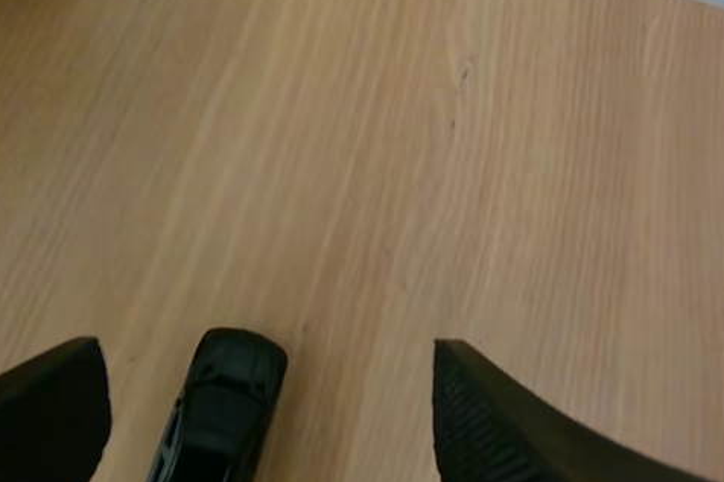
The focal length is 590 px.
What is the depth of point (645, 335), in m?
0.206
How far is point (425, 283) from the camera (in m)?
0.203
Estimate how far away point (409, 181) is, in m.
0.215
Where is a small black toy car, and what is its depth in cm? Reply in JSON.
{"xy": [200, 479], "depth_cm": 15.4}
